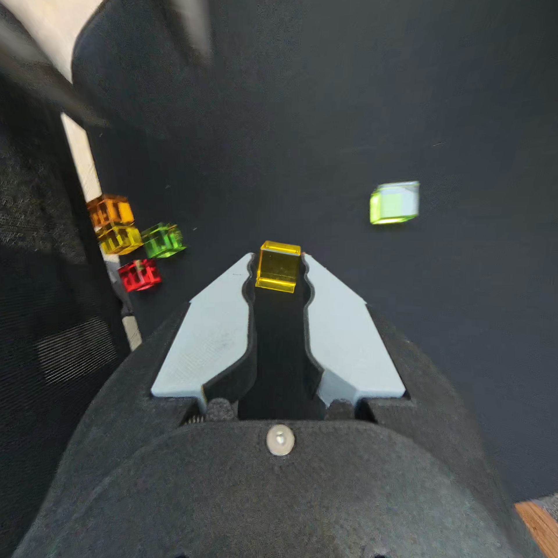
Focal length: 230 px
(1) Do you think the surface at (41, 151) or the surface at (246, 353) is closer to the camera?
Solution: surface at (246, 353)
(2) depth check: the surface at (22, 371) beyond the surface at (275, 56)?
Solution: no
(3) Please determine whether the surface at (436, 230) is closer to the camera than the surface at (49, 9).
Solution: yes
(4) If you measured straight from the surface at (246, 353) to the surface at (436, 230) with a ruler, what would you get? [inches] Number only.
Solution: 7.3
